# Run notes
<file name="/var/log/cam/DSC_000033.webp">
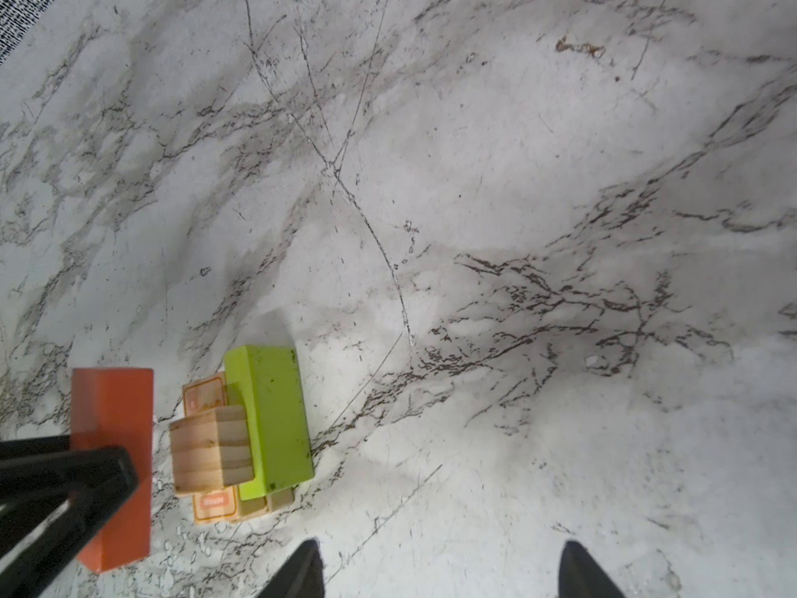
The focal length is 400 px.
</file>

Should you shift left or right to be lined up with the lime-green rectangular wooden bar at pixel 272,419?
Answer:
Left
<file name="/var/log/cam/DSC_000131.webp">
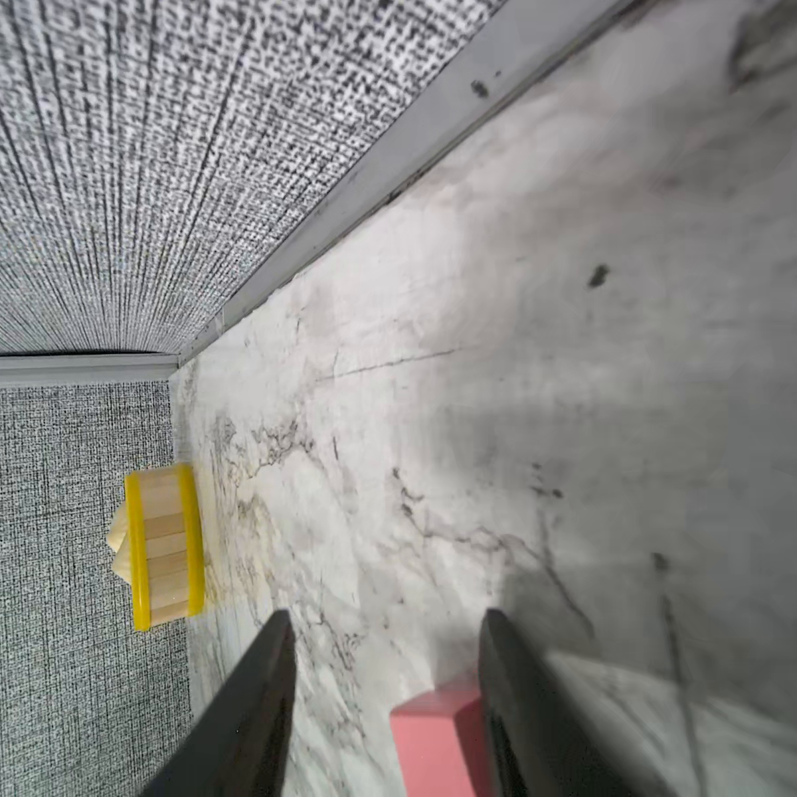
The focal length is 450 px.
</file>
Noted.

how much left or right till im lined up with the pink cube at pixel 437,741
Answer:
1.1 centimetres right
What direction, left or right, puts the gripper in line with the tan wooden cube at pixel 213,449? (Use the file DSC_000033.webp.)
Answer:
Left
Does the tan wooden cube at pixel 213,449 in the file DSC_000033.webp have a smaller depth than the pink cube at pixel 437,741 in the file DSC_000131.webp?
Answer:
No
